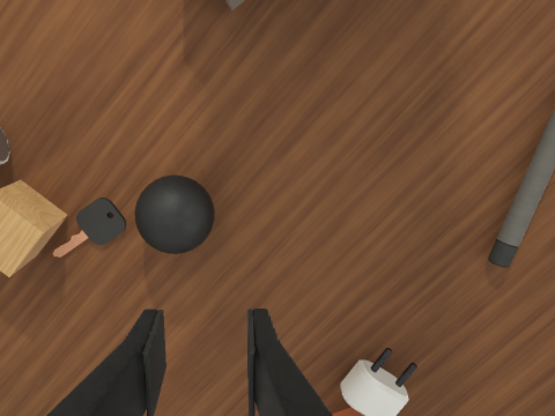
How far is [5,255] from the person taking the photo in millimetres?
238

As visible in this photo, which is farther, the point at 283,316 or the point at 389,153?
the point at 283,316

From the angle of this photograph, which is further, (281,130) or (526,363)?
(526,363)

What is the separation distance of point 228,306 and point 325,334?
6.4cm

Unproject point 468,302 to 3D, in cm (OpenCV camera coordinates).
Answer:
(11.7, 5.8, 29.6)

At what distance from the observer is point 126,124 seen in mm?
256

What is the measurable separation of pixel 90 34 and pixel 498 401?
33.8cm

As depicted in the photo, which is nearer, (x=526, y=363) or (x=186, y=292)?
(x=186, y=292)

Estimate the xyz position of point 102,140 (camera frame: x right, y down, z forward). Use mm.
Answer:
(-100, -38, 258)

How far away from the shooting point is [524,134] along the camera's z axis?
27.0 centimetres

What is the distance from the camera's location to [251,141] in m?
0.263

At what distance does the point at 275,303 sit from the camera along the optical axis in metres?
0.290

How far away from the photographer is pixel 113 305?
0.285 metres

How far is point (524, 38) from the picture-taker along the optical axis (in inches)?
10.09

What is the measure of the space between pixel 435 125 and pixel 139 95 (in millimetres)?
165

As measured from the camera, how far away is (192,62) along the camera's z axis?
0.819 feet

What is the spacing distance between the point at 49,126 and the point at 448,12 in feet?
0.738
